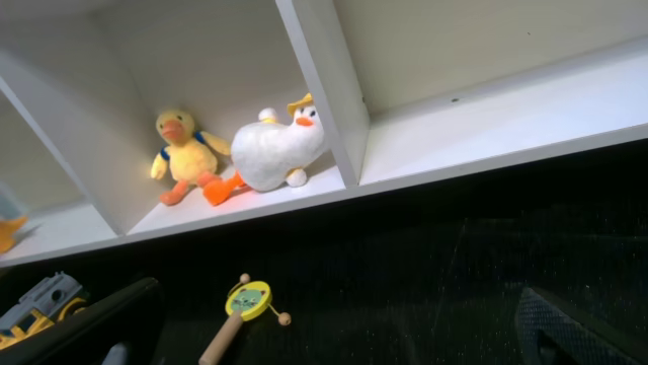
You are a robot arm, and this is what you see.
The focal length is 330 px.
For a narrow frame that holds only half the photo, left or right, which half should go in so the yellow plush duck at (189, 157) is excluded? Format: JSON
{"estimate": "right"}
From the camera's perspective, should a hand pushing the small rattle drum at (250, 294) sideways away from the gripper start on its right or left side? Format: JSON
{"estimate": "right"}
